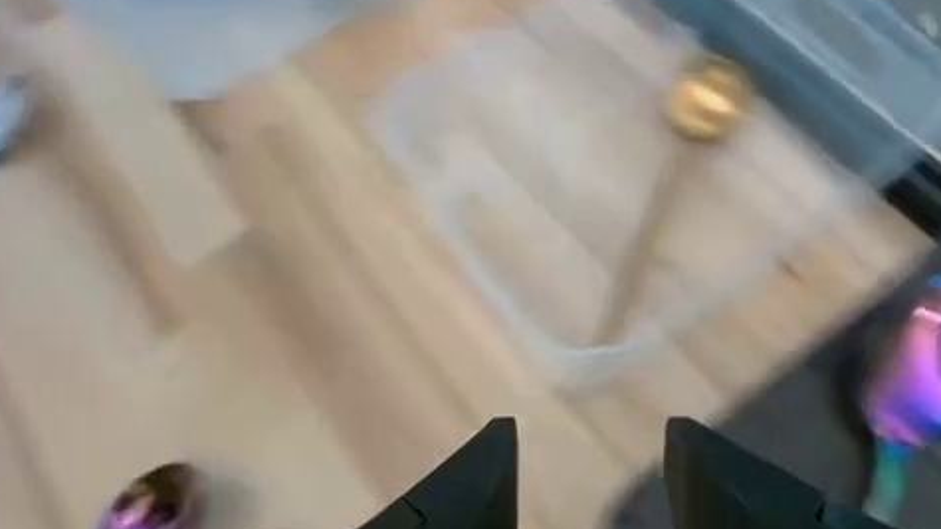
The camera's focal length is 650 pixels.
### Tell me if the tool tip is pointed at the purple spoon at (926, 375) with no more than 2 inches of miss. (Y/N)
N

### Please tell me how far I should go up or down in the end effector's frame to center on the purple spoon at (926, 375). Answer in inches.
down by 1.8 inches

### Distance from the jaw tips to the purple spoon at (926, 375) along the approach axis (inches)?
4.9 inches

